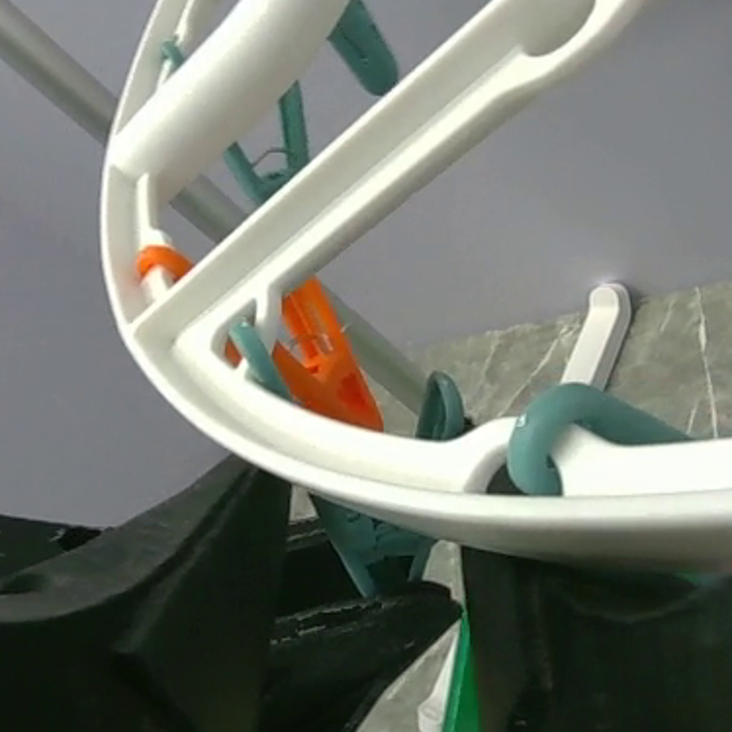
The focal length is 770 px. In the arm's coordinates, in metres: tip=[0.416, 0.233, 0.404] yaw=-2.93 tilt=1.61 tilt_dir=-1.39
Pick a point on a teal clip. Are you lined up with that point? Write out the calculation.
Teal clip: at (380, 554)
Spot straight below the gripper: (371, 445)
Error right in the picture ≈ -0.014 m
Error up in the picture ≈ -0.010 m
Picture right, in the arm's axes = (cos(yaw), sin(yaw)) = (cos(-2.93), sin(-2.93)) = (-0.978, -0.210)
Picture up, in the arm's axes = (-sin(yaw), cos(yaw)) = (0.210, -0.978)
Move = error right × picture right + error up × picture up = -0.014 × (-0.978, -0.210) + (-0.010) × (0.210, -0.978) = (0.012, 0.013) m
Goal = tip + move = (0.416, 0.233) + (0.012, 0.013) = (0.428, 0.246) m
Length of the move = √(0.012² + 0.013²) = 0.018 m
Lined up (within 0.02 m)? 0.018 < 0.02, so yes
